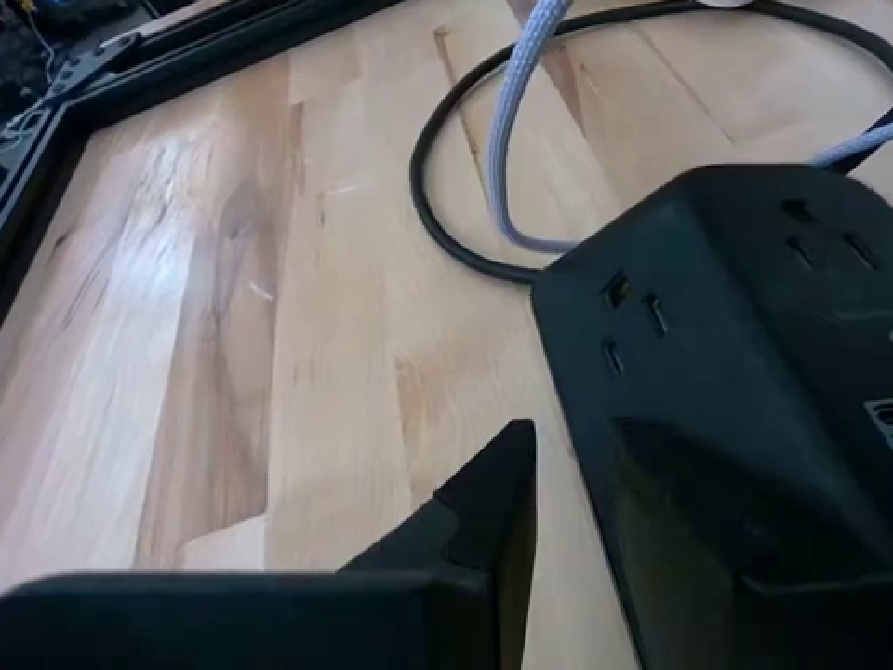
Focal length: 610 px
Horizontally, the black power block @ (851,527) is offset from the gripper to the right.
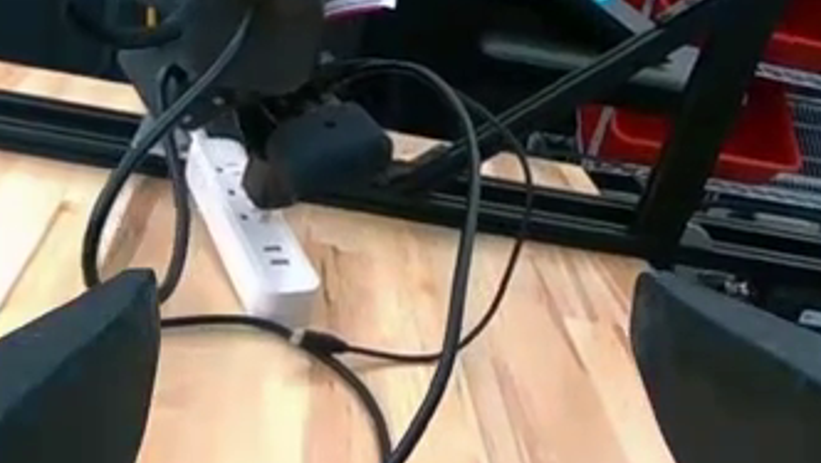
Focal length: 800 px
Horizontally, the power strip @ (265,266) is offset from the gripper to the left.
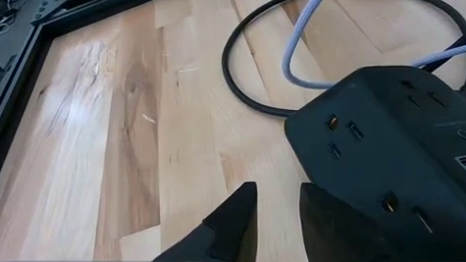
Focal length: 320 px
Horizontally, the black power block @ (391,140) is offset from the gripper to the right.
